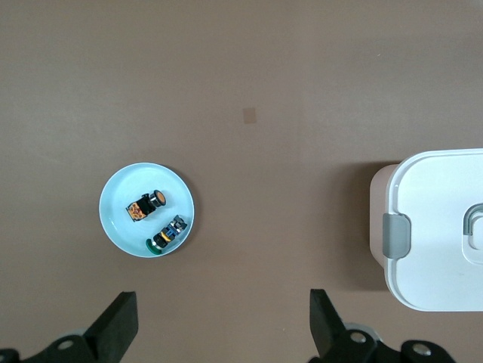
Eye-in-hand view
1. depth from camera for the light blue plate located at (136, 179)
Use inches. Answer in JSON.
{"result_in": 22.7}
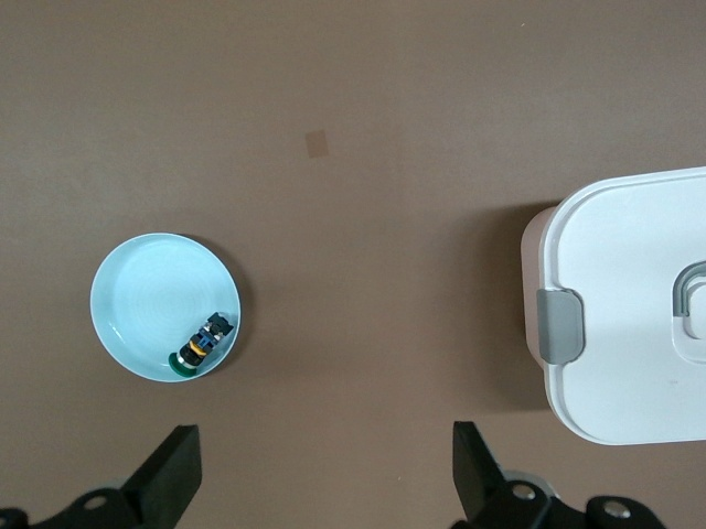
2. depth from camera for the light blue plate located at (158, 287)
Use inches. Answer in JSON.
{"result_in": 20.9}
